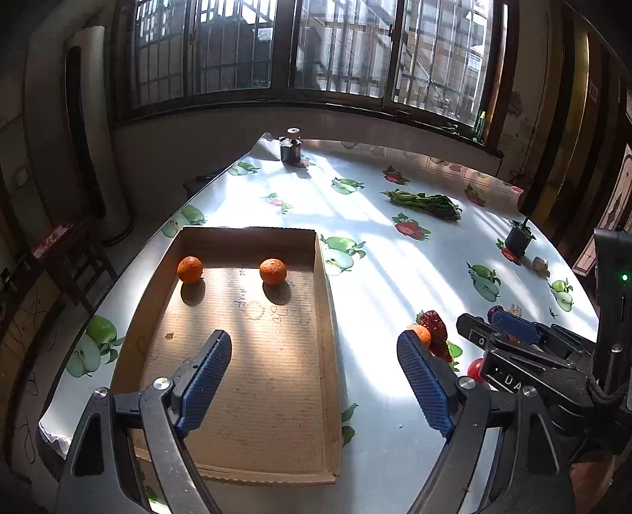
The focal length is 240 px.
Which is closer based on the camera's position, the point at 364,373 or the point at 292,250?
the point at 364,373

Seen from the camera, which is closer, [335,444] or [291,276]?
[335,444]

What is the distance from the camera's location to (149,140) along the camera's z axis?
1.245 m

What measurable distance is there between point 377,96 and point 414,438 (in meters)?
1.494

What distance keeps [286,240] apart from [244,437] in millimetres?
253

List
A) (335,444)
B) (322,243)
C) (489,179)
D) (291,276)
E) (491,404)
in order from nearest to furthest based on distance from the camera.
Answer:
1. (491,404)
2. (335,444)
3. (291,276)
4. (322,243)
5. (489,179)

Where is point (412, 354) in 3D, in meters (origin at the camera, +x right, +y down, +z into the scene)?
(0.041, 0.037, 0.092)

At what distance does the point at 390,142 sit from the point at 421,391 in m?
1.343

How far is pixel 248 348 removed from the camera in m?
0.234

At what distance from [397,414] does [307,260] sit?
0.229 meters

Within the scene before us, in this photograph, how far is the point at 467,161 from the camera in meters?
1.113

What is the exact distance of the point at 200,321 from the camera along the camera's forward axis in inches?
9.84

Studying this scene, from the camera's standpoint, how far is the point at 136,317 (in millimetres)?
207

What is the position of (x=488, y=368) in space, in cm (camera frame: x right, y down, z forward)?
(9.5, 5.6, 9.9)

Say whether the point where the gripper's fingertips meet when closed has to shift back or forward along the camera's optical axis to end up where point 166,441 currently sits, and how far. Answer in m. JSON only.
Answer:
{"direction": "back", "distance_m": 0.086}

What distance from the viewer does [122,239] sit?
4.774 feet

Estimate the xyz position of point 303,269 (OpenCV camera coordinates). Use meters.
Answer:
(-0.015, 0.004, 0.327)

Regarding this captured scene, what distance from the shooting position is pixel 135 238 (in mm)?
1489

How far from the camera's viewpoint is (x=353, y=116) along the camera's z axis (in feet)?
3.580

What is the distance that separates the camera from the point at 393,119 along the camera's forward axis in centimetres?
106.3

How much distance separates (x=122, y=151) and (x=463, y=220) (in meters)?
2.133

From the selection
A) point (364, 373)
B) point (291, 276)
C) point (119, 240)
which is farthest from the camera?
point (119, 240)

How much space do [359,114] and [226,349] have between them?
131.2 cm

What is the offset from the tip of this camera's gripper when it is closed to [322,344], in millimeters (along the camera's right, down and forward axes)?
(8, 44, 106)

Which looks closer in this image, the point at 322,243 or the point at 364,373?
the point at 364,373

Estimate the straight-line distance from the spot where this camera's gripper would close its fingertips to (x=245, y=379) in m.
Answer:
0.127

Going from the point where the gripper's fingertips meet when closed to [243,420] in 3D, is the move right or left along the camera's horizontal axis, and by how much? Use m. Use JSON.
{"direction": "left", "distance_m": 0.064}
